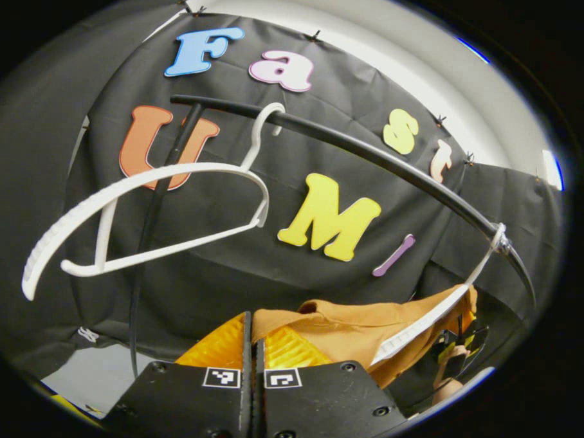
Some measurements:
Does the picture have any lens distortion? Yes, strong fisheye curving with dark corners.
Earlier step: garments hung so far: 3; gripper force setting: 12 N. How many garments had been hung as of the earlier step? 3 garments
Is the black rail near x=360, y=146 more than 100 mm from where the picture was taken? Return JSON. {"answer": true}
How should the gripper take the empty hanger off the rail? Grip it firmly and lift the hook clear.
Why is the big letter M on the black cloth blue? The letter M is actually yellow, not blue.
